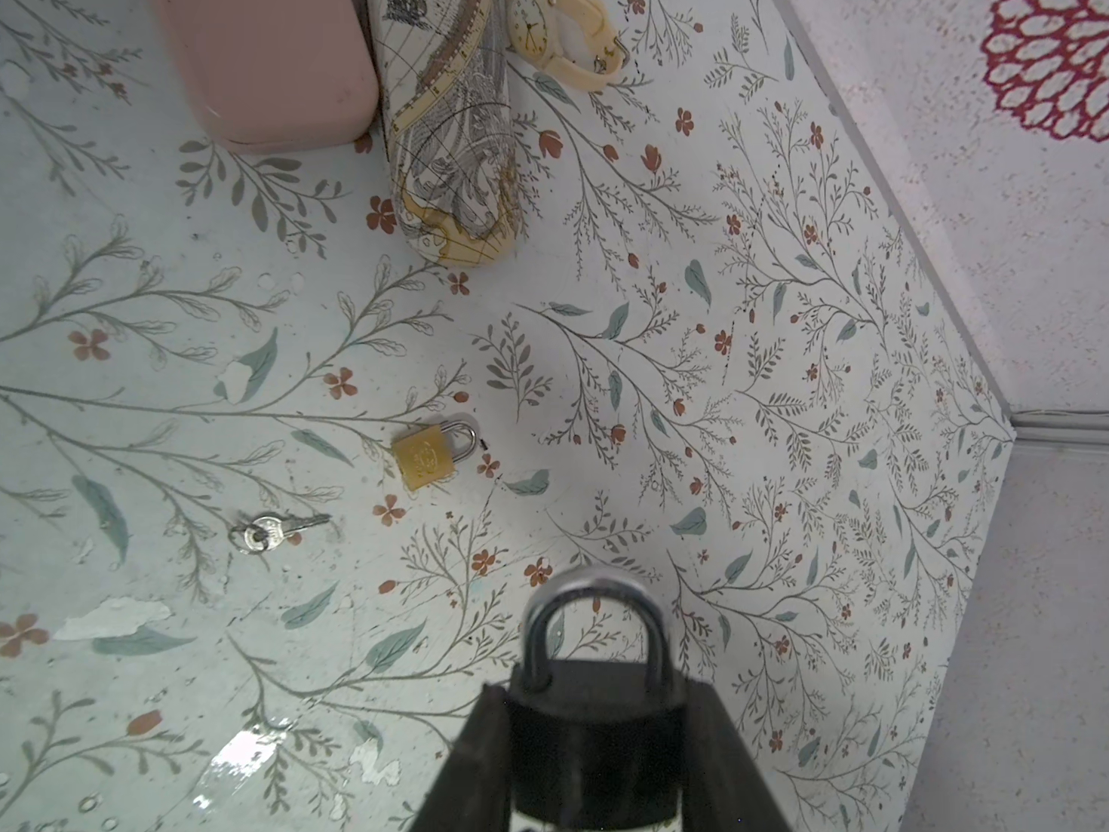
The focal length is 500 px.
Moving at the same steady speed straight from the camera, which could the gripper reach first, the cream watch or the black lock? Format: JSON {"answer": "the black lock"}
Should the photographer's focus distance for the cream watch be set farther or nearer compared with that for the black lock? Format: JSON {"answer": "farther"}
